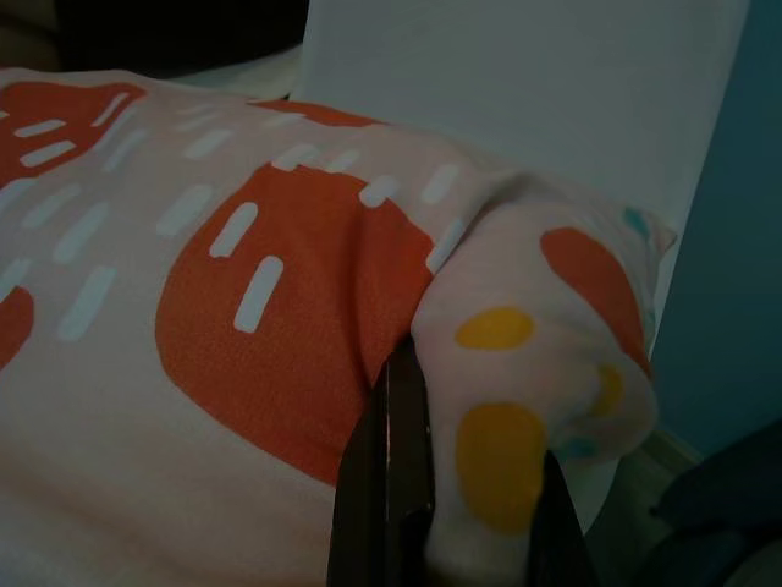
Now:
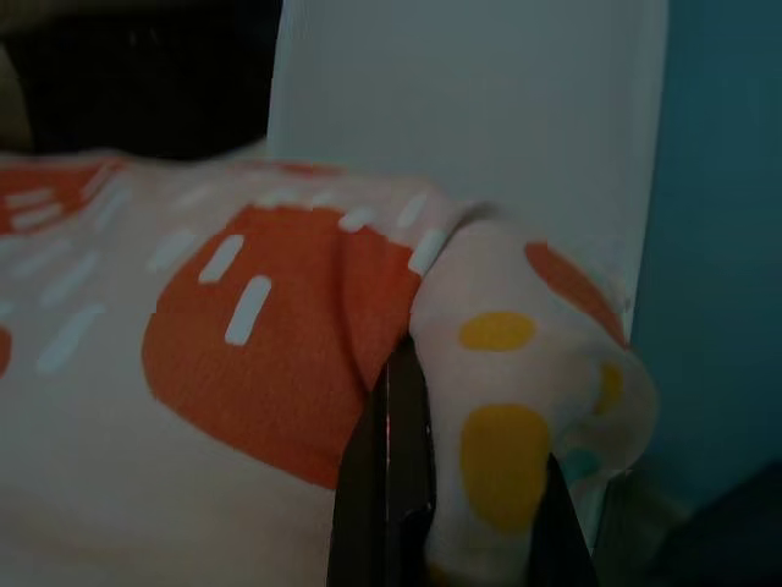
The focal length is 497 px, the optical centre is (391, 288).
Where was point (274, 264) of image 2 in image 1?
moved
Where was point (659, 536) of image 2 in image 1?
[665, 477]
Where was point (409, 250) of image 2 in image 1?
moved
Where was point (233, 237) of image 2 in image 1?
moved
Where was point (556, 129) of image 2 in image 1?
[620, 21]
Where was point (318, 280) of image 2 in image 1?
moved
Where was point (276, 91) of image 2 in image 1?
out of view
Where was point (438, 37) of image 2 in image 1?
out of view
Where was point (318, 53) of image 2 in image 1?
out of view
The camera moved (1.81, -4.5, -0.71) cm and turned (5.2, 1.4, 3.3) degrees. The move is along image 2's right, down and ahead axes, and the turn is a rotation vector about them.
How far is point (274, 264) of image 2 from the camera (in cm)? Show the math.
Match in image 1: it moved, so can't triangulate
Depth by eye ≈ 11.0 cm
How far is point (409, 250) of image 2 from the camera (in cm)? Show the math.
Match in image 1: it moved, so can't triangulate
Depth by eye ≈ 10.8 cm
